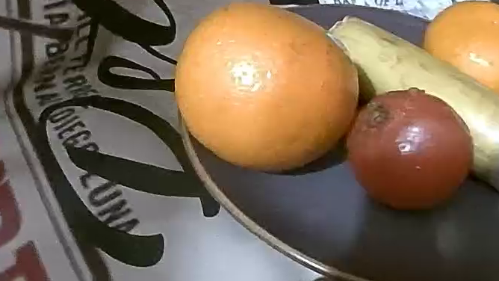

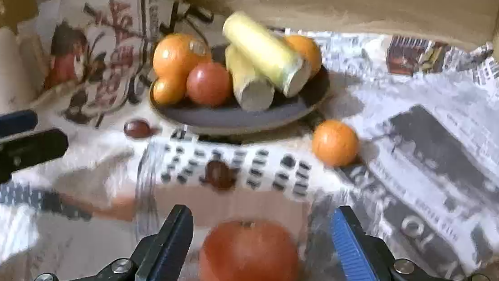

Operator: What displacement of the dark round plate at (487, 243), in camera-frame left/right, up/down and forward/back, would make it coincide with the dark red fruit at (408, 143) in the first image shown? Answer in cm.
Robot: 3.6 centimetres left, 3.6 centimetres up and 1.6 centimetres back
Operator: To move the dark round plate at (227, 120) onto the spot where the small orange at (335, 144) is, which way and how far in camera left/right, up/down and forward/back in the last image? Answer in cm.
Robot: 8.6 centimetres right, 2.3 centimetres down and 6.1 centimetres back
